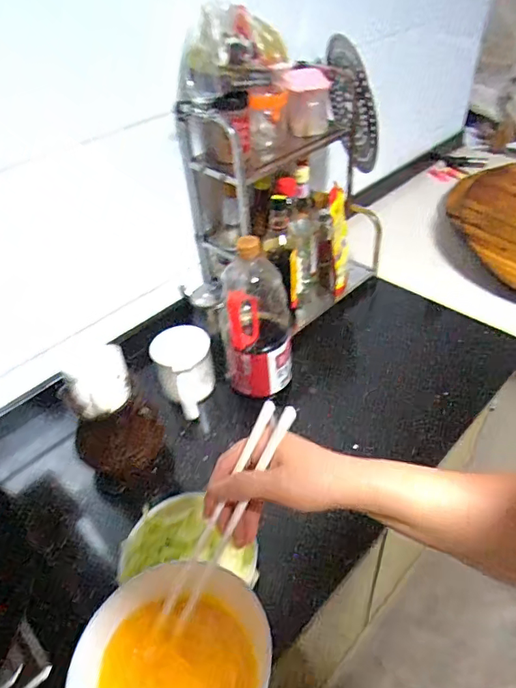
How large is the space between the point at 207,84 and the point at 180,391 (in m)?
0.493

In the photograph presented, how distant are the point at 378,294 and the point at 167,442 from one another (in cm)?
54.3

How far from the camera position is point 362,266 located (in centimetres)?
114.5

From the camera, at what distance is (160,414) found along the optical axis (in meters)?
0.838

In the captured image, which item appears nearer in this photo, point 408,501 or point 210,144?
point 408,501

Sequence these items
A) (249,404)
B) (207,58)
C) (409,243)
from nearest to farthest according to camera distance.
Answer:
1. (207,58)
2. (249,404)
3. (409,243)

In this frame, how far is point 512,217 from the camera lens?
3.532 ft

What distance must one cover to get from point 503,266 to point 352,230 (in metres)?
0.322

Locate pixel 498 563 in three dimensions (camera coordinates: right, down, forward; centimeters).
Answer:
(19.2, 17.5, 39.0)

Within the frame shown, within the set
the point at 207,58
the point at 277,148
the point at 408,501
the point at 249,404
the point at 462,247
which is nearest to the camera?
the point at 408,501

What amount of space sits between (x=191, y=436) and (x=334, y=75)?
70.8 centimetres

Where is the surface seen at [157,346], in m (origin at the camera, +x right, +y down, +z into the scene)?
(-0.172, 0.004, 0.833)

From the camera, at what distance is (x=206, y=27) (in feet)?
2.363

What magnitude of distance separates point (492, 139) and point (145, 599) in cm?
201.2

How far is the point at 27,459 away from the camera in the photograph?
948 mm

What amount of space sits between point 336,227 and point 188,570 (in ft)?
2.497

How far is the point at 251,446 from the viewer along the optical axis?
0.407 m

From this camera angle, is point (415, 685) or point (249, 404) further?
point (415, 685)

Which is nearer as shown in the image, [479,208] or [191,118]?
[191,118]

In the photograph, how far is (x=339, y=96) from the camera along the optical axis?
3.166ft

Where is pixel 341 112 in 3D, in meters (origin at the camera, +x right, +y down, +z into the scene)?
(0.170, -0.469, 0.990)

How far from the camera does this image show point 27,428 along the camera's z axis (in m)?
0.928

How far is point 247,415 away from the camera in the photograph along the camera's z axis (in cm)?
96.2
